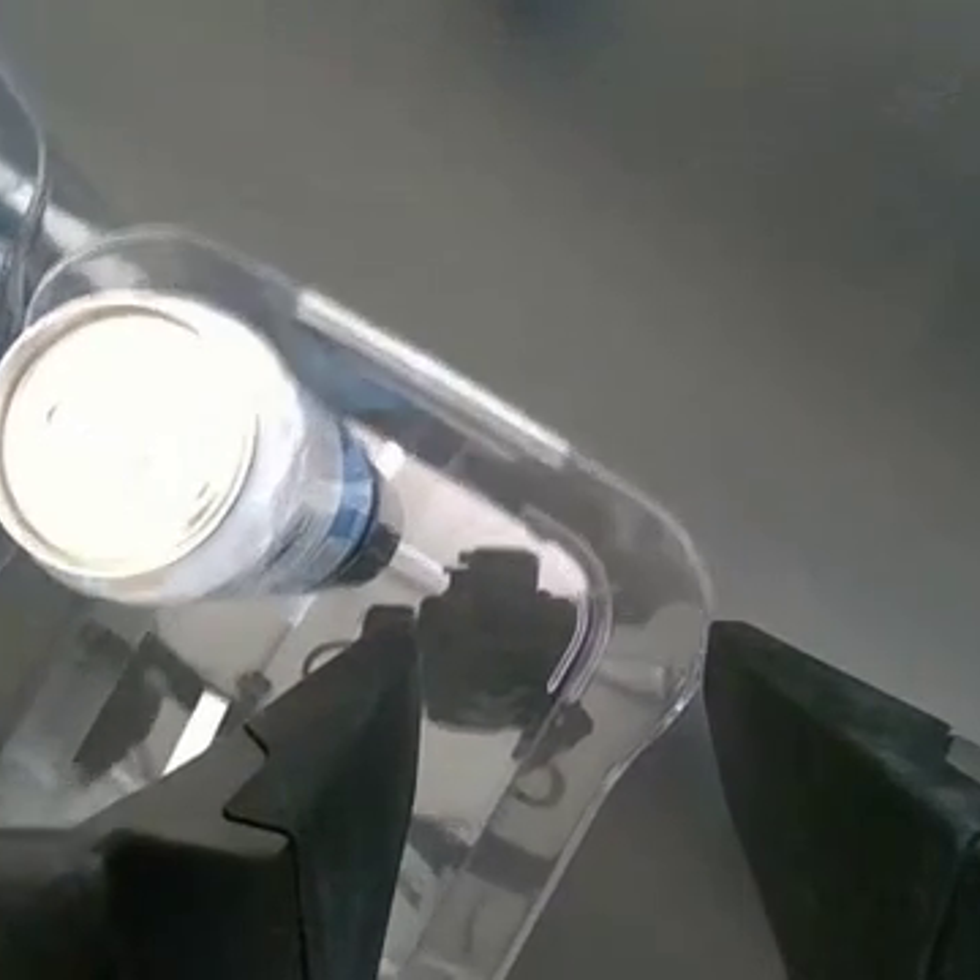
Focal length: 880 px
* **the can at pixel (175, 480) left or right of hand:** left
* **forward reach from the gripper tips to the can at pixel (175, 480):** 0.066 metres
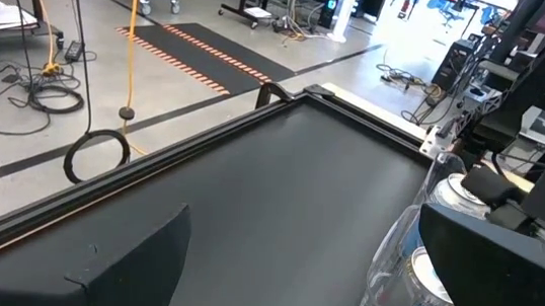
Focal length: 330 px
* **the can at pixel (413, 301) left or right of hand:** right
* **forward reach from the gripper tips to the can at pixel (413, 301):** 0.104 metres
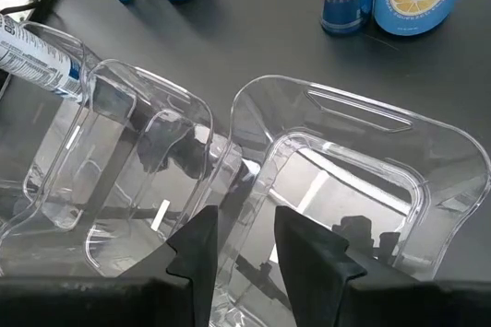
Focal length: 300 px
* **the blue-tabbed can at pixel (348, 22) left or right of hand:** right
* **forward reach from the gripper tips to the blue-tabbed can at pixel (348, 22):** 0.234 metres
